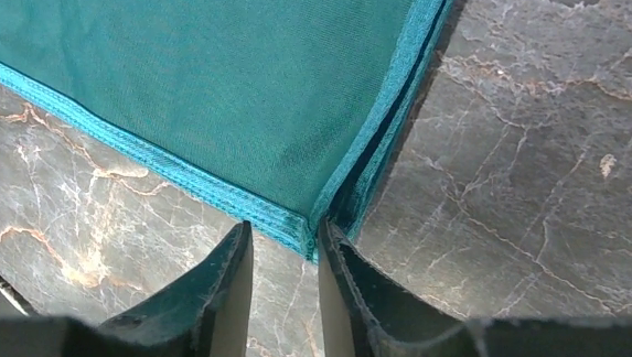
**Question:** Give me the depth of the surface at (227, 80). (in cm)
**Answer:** 16.4 centimetres.

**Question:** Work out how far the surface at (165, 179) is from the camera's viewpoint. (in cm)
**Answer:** 18.9 centimetres.

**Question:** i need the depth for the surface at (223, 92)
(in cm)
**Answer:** 16.6 centimetres.

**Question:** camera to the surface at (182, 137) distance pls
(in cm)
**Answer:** 17.9 centimetres.

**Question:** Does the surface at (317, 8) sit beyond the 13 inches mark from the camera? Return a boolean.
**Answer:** False

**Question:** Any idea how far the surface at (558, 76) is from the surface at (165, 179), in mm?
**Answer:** 141 millimetres.

